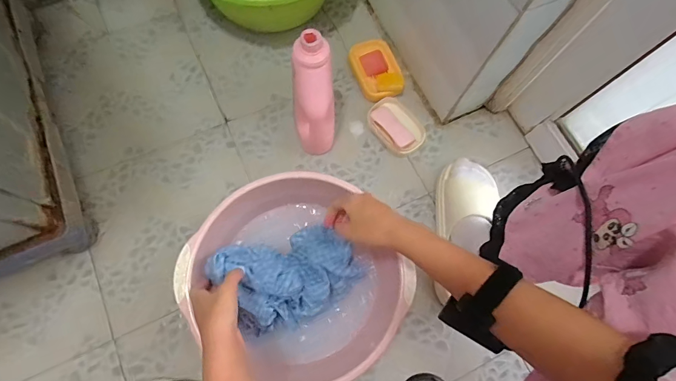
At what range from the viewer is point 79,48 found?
74.2cm

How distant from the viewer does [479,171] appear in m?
0.645

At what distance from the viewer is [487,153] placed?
2.321 ft

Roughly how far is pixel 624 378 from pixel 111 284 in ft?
2.264

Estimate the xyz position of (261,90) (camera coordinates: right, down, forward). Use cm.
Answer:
(-15.7, -20.6, 72.4)

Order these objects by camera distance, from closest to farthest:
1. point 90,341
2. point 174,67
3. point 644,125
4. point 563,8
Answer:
1. point 644,125
2. point 563,8
3. point 90,341
4. point 174,67

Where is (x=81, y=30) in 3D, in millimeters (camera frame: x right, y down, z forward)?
(-551, -344, 754)

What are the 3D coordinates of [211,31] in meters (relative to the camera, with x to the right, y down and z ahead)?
(-0.275, -0.343, 0.762)

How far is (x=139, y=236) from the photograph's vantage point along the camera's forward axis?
0.628m

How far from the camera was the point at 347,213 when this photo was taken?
451 millimetres

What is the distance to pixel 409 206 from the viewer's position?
0.665 m

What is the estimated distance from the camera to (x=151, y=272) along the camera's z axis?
61.5cm

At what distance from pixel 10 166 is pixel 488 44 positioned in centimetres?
70.3

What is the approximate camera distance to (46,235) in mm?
552

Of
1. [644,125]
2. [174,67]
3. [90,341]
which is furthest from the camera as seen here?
[174,67]

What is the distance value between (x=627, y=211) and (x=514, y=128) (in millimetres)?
437

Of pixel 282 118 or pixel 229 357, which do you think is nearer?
pixel 229 357

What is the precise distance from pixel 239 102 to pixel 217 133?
7.9 cm

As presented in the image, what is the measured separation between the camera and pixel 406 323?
608mm

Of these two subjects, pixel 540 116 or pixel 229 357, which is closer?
pixel 229 357

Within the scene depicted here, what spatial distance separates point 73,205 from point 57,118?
227mm

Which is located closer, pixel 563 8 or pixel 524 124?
pixel 563 8

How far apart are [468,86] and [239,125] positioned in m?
0.434
